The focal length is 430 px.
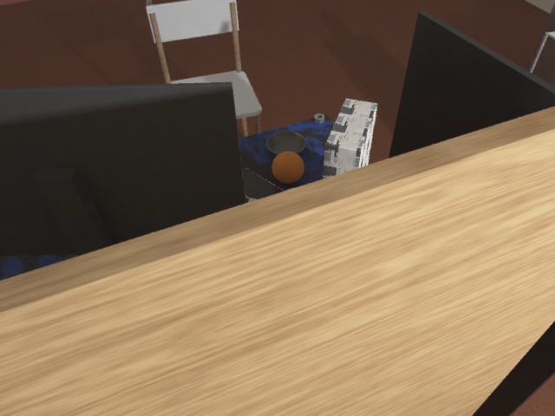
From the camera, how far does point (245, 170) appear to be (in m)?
1.034

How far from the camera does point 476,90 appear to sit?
100.5cm

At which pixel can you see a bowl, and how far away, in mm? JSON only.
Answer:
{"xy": [285, 142], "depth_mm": 1110}

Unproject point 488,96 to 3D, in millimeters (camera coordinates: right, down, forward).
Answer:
(482, -254, 977)

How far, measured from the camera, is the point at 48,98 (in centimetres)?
55.2

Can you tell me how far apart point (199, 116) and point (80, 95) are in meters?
0.152

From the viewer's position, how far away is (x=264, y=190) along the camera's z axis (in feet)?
3.228

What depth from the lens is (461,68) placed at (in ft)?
3.372

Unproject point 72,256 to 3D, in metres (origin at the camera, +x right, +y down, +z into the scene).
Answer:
(-0.414, 0.097, 0.864)

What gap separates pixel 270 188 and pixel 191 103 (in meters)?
0.449

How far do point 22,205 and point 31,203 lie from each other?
0.058 feet

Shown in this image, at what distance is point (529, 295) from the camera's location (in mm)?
526

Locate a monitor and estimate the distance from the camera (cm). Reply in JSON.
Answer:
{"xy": [113, 163], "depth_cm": 63.1}

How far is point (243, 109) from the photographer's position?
205.6 cm

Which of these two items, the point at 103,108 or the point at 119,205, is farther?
the point at 119,205

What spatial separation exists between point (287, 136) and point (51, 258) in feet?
2.014

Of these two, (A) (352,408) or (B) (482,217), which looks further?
(A) (352,408)

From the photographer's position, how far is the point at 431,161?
0.269 metres

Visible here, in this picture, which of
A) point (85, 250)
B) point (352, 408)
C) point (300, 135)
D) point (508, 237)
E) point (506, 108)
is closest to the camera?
point (508, 237)
